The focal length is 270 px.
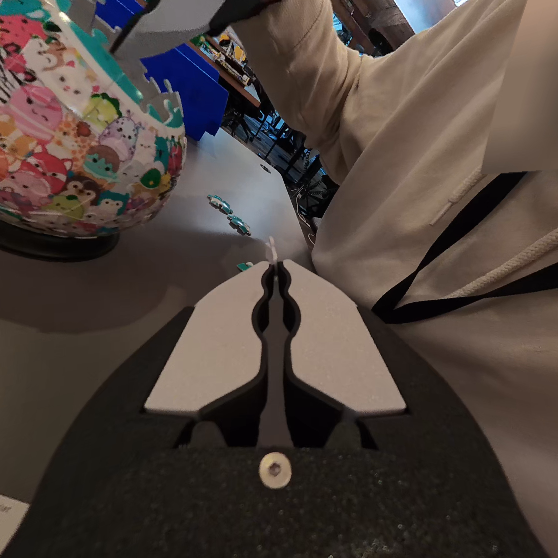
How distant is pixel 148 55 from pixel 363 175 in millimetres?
255

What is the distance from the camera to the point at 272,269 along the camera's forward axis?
12.1cm

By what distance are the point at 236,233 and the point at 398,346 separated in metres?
0.302

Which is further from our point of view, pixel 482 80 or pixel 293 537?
pixel 482 80

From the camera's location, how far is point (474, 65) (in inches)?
10.07

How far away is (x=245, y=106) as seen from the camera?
1.746 m

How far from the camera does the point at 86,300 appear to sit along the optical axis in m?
0.165

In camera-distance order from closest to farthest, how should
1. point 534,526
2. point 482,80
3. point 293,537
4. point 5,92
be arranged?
1. point 293,537
2. point 5,92
3. point 534,526
4. point 482,80

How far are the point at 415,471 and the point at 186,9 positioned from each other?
218 mm

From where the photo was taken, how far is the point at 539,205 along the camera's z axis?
0.203m

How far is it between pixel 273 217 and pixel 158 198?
1.110 ft

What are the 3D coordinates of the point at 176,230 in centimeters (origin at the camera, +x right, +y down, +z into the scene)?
(-10.5, -5.0, 27.6)

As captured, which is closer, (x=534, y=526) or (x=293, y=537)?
(x=293, y=537)

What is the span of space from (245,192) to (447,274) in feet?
1.175

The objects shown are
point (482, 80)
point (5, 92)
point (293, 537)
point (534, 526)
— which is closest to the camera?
point (293, 537)

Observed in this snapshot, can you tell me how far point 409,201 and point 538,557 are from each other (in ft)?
0.983

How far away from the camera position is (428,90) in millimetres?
276

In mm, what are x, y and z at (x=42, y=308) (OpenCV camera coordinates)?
(-129, 16, 147)

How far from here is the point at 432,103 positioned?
0.279 meters

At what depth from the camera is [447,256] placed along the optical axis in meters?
0.258

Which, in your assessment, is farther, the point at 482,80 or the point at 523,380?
the point at 482,80

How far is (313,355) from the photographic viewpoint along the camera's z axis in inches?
3.01

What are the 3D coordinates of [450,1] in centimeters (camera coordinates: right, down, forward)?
(205.3, -333.5, 328.0)
